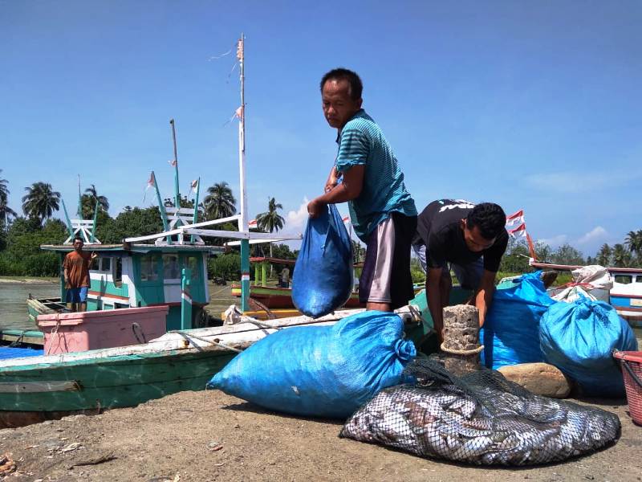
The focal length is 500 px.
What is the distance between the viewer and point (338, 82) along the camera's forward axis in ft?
10.1

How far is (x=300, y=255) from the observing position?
331 centimetres

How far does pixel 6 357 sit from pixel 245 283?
4.14 meters

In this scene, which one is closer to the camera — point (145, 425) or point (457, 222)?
point (145, 425)

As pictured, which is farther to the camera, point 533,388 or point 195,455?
point 533,388

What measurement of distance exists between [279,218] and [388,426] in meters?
59.8

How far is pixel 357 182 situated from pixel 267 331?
4.99 feet

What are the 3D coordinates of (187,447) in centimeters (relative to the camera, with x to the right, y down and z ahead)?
(-66, 102, 249)

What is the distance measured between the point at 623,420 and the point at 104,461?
2.86 m

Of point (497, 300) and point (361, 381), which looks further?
point (497, 300)

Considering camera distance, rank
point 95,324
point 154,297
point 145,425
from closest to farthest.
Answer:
point 145,425 → point 95,324 → point 154,297

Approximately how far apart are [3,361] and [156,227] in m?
42.6

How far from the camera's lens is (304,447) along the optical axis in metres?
2.49

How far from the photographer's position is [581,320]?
335 cm

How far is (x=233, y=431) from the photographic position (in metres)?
2.70

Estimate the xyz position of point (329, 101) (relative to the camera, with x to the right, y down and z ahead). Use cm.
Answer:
(5, -87, 313)

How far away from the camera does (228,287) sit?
119ft

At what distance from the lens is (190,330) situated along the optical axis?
4.00m

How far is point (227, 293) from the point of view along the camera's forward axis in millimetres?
30734

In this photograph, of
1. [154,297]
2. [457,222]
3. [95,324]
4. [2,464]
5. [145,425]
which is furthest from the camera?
[154,297]

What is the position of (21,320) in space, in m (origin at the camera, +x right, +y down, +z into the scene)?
(-10.81, 2.88, 18.16)

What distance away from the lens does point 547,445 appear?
2232 millimetres

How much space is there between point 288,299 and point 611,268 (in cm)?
1283
